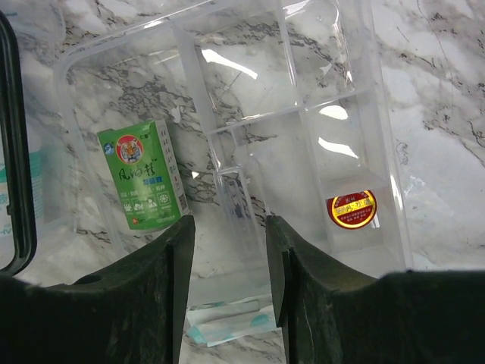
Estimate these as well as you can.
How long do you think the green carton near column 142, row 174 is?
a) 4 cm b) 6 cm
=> b
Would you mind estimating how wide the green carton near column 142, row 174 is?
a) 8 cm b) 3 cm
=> b
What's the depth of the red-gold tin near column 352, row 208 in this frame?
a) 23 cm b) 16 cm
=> b
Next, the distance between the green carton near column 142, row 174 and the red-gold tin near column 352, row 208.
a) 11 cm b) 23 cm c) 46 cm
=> a
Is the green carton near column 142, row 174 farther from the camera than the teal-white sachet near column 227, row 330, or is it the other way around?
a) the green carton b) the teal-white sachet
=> b
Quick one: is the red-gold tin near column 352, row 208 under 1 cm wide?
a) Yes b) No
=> b
